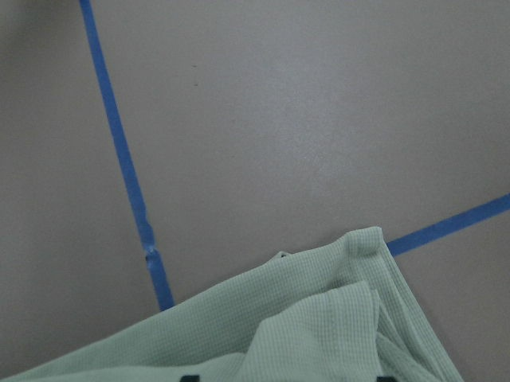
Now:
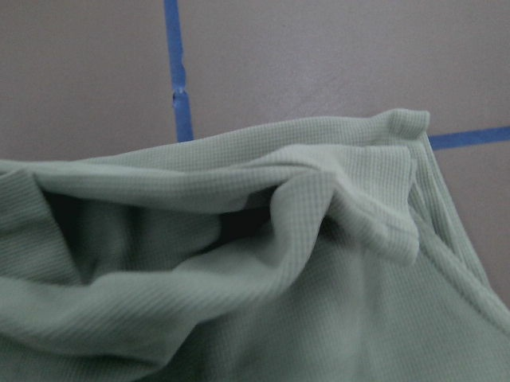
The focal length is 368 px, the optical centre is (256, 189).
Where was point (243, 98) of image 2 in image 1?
[210, 243]
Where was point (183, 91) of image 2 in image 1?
[154, 250]
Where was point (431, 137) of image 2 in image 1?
[391, 243]
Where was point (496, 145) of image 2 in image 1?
[453, 236]
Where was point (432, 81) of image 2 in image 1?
[381, 182]
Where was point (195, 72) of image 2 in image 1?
[161, 226]
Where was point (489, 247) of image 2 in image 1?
[467, 348]
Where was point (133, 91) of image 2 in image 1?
[108, 261]
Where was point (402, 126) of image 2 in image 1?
[359, 248]
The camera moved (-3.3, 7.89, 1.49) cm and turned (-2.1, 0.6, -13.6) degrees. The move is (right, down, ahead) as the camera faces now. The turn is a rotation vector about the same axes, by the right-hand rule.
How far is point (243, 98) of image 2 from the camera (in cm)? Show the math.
Match in image 1: (210, 243)
Lens distortion: small
Corrected for the turn = (210, 243) rotated by (2.1, -0.6, 13.6) degrees = (197, 217)
Disparity in y = 217 - 98 = 119 px
Pixels from centre = 217 - 189 = 28 px
Depth = (focal length * move down - pixels from centre * move ahead) / disparity = (368 * 7.89 - 28 * 1.49) / 119 = (2903.52 - 41.72) / 119 = 2861.8 / 119 = 24.0 cm
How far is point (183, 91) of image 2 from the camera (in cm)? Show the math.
Match in image 1: (154, 250)
Lens distortion: small
Corrected for the turn = (154, 250) rotated by (2.1, -0.6, 13.6) degrees = (140, 210)
Disparity in y = 210 - 91 = 119 px
Pixels from centre = 210 - 189 = 21 px
Depth = (focal length * move down - pixels from centre * move ahead) / disparity = (368 * 7.89 - 21 * 1.49) / 119 = (2903.52 - 31.29) / 119 = 2872.23 / 119 = 24.1 cm
